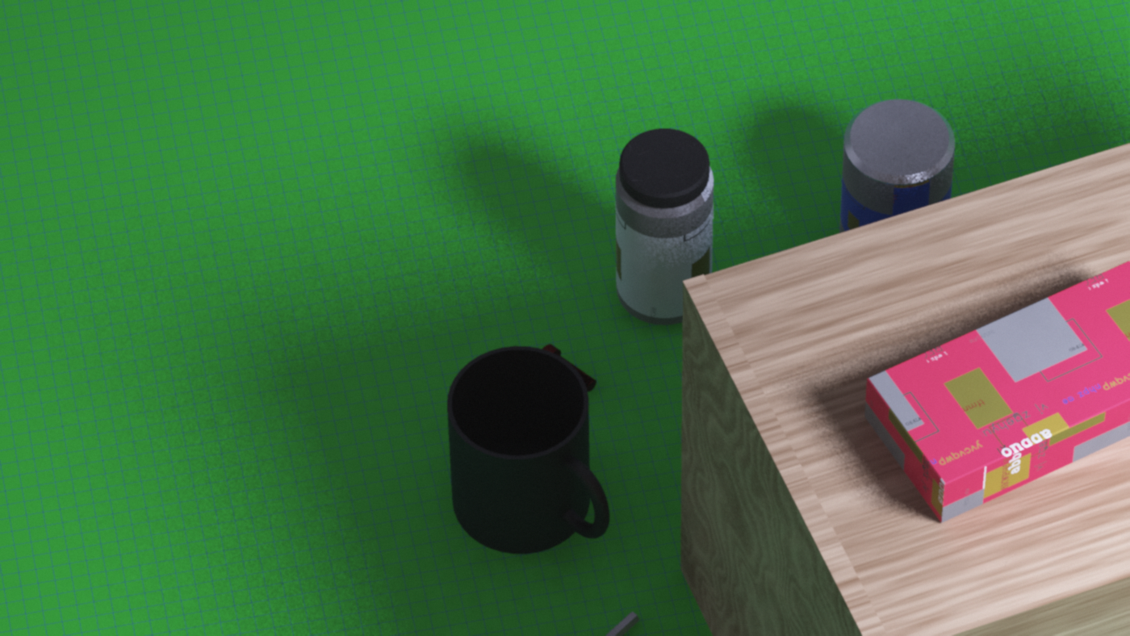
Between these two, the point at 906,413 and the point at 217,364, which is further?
the point at 217,364

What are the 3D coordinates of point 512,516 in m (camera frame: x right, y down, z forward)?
(-0.034, 0.128, 3.197)

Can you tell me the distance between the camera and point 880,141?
329.6cm

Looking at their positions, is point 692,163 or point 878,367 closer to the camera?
point 878,367

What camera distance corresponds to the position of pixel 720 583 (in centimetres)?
312.4

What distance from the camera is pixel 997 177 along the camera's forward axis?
341.8 centimetres

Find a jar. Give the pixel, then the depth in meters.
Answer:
(662, 222), 3.248 meters

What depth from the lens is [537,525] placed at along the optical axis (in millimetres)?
3206

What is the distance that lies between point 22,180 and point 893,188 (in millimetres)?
611

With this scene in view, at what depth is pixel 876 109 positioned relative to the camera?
10.870 ft

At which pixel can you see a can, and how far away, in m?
[894,161], 3.285 m

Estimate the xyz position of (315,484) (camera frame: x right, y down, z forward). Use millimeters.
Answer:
(-165, 110, 3266)

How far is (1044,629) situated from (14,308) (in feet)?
2.768

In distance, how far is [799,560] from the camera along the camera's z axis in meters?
2.910

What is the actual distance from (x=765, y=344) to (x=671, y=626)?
0.308m

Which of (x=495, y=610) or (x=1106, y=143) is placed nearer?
(x=495, y=610)

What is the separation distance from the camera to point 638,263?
329.1cm

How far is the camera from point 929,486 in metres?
2.862

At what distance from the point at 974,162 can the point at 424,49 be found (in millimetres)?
398
